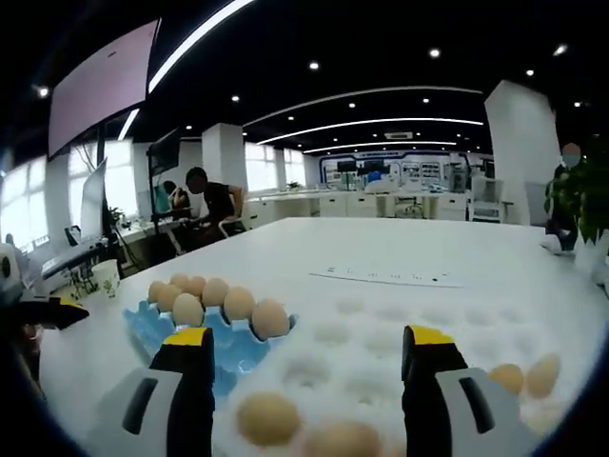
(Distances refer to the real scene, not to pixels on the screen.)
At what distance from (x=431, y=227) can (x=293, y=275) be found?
565mm

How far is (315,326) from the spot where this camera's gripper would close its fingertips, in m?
0.07

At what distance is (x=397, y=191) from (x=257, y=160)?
4653 millimetres

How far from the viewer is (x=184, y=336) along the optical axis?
8.4 centimetres

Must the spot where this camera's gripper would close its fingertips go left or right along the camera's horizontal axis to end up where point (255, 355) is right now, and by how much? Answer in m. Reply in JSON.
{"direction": "left", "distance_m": 0.058}

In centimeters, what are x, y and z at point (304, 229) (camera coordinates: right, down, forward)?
(-1.4, -2.6, 77.8)

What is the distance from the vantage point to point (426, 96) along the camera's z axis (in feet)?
9.29

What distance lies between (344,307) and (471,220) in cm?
254.5

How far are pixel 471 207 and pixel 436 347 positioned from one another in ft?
8.72

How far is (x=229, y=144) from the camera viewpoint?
3.93 metres

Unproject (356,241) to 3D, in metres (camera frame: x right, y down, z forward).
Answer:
(0.142, 0.014, 0.574)

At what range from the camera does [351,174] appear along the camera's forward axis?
5569 mm

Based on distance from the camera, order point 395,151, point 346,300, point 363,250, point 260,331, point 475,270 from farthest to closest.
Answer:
point 395,151 → point 363,250 → point 475,270 → point 346,300 → point 260,331

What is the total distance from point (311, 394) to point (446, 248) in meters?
0.48

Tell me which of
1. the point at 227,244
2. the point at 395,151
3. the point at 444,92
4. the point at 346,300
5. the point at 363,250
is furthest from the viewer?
the point at 395,151

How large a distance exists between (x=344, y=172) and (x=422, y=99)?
3.16m

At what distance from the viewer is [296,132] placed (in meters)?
5.24

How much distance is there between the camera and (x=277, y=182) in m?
6.13

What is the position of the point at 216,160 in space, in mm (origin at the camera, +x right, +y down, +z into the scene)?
(-1970, -1647, 3807)

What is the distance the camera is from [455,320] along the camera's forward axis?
159 mm

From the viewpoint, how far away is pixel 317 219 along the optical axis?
995 millimetres

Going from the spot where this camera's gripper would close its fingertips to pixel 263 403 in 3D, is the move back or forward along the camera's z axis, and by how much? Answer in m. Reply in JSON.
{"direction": "back", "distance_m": 0.027}

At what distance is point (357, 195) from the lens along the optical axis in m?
2.51

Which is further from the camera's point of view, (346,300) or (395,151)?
(395,151)

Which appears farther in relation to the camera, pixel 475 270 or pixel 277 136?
pixel 277 136

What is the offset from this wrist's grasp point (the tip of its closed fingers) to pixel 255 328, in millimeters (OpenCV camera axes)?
(-65, 40, 60)

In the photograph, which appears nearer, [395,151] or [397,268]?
[397,268]
